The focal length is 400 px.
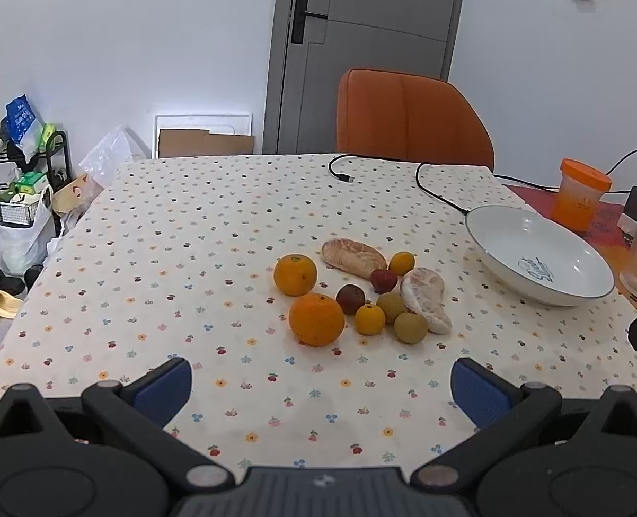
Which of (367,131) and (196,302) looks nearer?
(196,302)

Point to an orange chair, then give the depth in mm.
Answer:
(413,122), 883 mm

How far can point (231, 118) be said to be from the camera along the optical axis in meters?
1.735

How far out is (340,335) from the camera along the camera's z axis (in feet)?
0.995

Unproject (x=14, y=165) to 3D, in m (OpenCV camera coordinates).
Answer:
(-1.474, -0.460, 1.454)

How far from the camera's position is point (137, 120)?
1.652 m

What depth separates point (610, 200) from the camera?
895mm

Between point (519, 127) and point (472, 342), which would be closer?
point (472, 342)

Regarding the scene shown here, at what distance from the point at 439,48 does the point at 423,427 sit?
1.941 m

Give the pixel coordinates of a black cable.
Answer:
[441, 199]

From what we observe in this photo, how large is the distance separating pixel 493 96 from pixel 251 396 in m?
1.637

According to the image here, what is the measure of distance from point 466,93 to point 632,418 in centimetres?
188.6

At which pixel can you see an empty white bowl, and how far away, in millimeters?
(540,258), 464 millimeters

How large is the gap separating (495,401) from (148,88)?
1.895 meters

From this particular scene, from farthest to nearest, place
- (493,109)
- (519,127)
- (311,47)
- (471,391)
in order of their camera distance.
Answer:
(311,47), (493,109), (519,127), (471,391)

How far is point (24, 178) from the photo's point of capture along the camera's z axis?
1.338 meters

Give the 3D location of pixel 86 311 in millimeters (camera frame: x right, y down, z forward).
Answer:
(-202, 45, 299)

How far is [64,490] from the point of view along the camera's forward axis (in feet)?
0.152

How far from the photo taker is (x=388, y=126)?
83.0 centimetres

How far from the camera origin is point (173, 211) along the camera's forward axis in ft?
1.531
